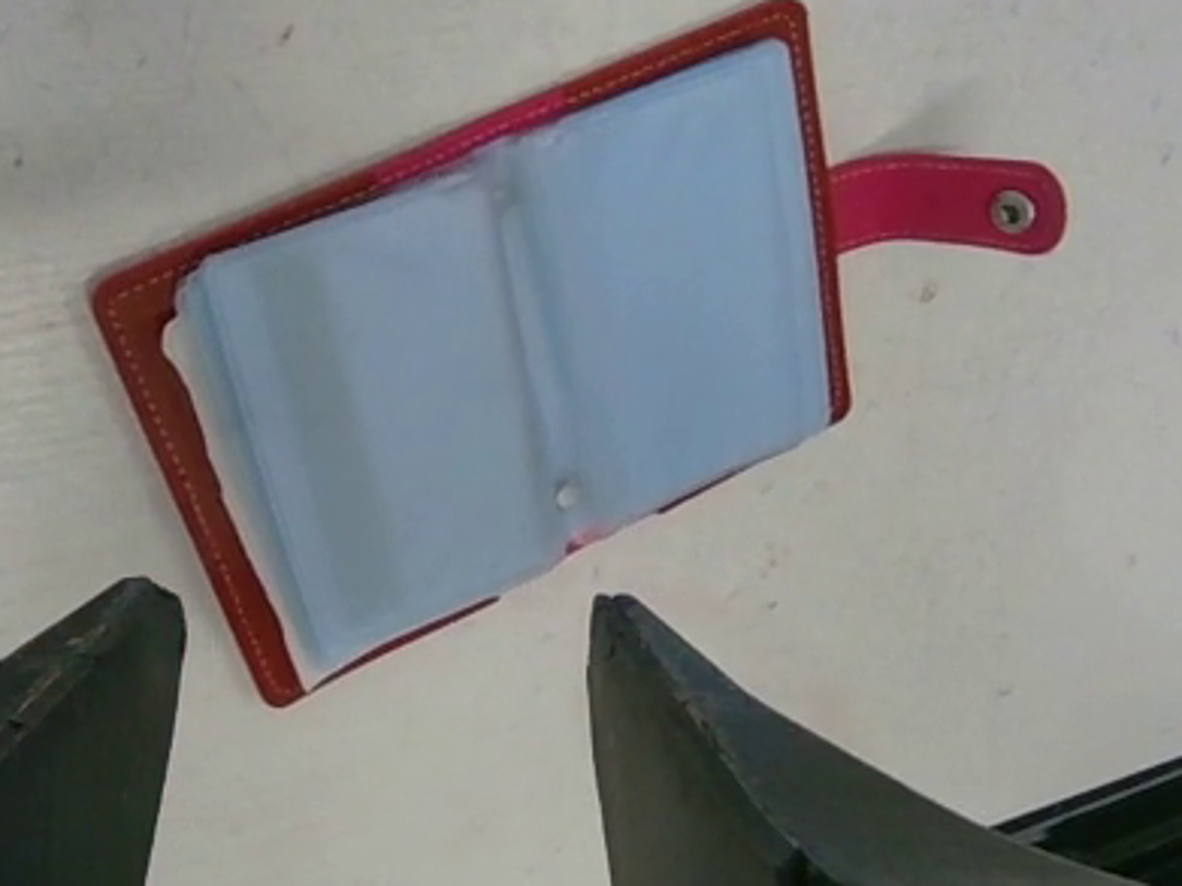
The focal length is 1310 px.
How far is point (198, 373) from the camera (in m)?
0.245
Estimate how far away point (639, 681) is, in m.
0.115
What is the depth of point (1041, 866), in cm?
7.4
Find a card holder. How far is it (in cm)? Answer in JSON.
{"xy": [512, 331], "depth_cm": 26.8}
